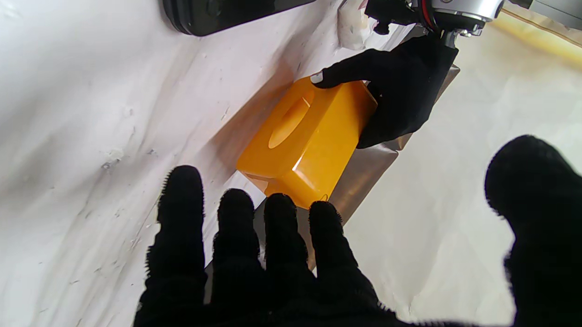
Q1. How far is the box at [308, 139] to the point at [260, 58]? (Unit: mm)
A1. 99mm

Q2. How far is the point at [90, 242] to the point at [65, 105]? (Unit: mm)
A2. 135mm

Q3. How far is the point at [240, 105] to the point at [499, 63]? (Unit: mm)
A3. 930mm

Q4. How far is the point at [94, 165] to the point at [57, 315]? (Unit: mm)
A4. 175mm

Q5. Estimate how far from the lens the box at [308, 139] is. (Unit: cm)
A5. 25.1cm

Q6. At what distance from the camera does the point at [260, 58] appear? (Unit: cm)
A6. 26.1cm

